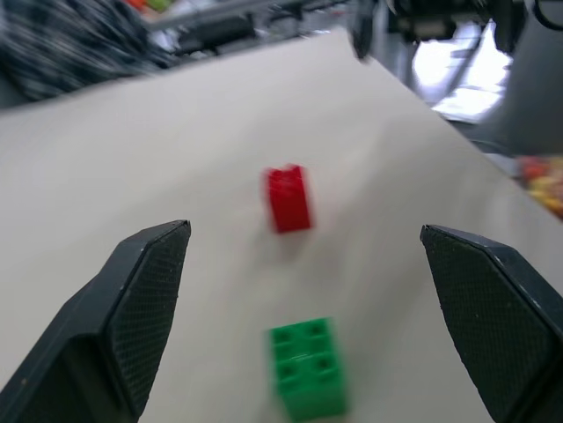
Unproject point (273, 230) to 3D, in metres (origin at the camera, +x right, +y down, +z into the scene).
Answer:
(-0.007, 0.014, 0.281)

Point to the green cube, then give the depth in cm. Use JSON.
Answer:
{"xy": [305, 369], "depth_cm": 14.9}

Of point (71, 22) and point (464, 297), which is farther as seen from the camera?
point (71, 22)

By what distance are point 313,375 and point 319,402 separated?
1.4 centimetres

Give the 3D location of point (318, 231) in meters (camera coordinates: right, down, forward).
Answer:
(0.028, 0.014, 0.269)

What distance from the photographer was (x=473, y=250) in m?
0.077

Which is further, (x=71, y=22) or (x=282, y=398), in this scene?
(x=71, y=22)

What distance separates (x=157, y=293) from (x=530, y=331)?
0.240ft

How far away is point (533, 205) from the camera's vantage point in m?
0.245

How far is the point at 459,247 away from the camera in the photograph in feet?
0.274

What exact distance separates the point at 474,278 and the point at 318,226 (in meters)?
0.196

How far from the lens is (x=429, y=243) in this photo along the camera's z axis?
100 mm

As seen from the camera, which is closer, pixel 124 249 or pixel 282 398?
pixel 124 249

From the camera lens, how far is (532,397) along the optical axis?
61mm

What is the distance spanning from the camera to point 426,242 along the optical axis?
4.04 inches

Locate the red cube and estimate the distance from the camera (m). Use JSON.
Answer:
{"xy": [288, 199], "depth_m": 0.257}

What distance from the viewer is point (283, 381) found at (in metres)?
0.148

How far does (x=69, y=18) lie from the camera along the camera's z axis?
87.2 cm
